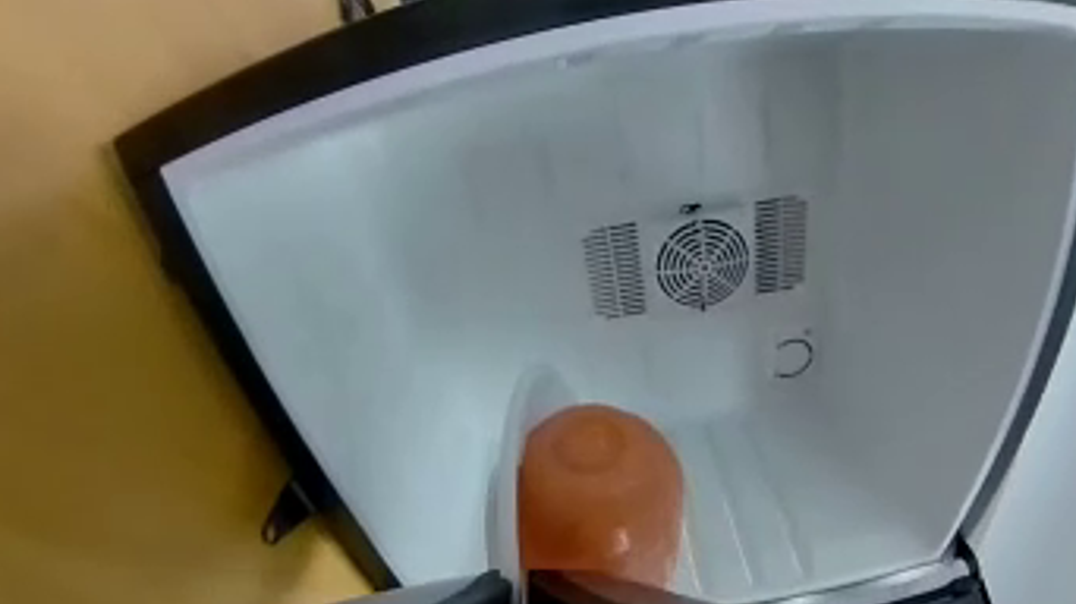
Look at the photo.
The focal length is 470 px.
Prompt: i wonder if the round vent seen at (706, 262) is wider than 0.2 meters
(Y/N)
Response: N.

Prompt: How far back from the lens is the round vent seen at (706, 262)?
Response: About 39 centimeters.

